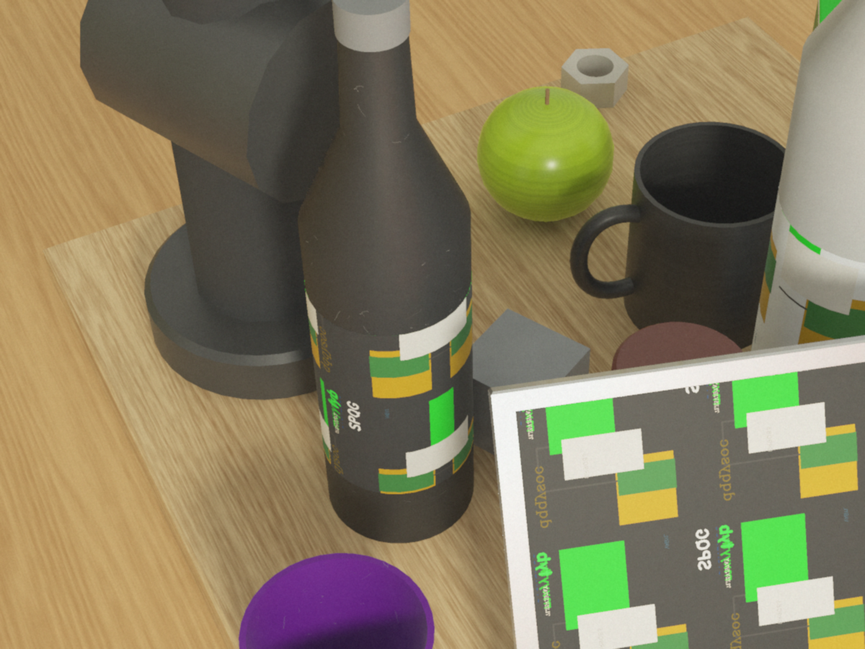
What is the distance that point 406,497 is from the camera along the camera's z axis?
773 millimetres

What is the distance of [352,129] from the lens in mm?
644

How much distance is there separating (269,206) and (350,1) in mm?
215

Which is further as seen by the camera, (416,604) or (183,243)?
(183,243)

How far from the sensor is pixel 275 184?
0.76 metres

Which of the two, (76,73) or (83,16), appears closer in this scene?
(83,16)

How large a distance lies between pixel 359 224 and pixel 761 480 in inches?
7.76

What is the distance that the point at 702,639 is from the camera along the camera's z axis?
666 millimetres

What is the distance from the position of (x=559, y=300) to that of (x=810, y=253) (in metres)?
0.22

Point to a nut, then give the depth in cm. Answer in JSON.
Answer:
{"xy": [595, 76], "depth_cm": 106.5}

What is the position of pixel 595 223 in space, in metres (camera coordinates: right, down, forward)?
(0.087, -0.054, 0.848)

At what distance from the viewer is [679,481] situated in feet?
2.12

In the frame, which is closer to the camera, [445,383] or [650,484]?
[650,484]

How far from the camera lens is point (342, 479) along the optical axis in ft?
2.56

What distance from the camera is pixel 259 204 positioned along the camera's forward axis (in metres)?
0.80

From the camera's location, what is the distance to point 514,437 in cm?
63.5

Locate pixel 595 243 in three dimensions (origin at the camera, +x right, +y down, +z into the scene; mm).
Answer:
(98, -49, 953)

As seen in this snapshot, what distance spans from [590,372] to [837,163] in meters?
0.23
